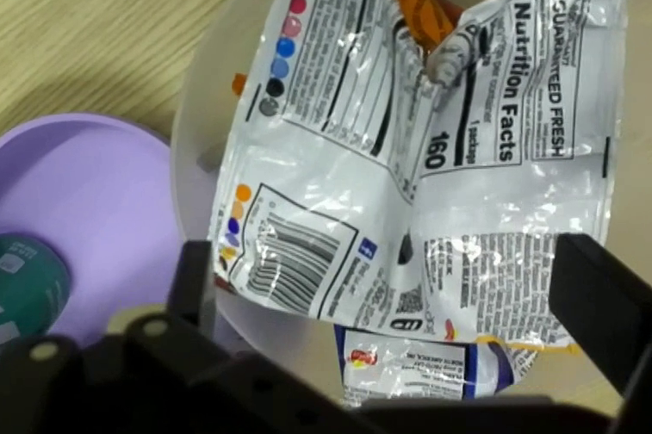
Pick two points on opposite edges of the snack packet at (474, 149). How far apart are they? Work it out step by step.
Physical size ≈ 10.8 cm
Edge pixels: (234, 118), (612, 168)
Apparent size = √((612 − 234)² + (168 − 118)²) = 381 px
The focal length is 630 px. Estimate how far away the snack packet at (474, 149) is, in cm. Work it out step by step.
Depth = focal length × physical size / apparent size = 630 × 10.8 / 381 = 17.9 cm
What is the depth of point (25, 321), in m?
0.288
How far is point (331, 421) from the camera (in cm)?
8.1
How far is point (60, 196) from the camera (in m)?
0.324
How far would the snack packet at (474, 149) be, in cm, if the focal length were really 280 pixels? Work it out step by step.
Depth = focal length × physical size / apparent size = 280 × 10.8 / 381 = 7.9 cm
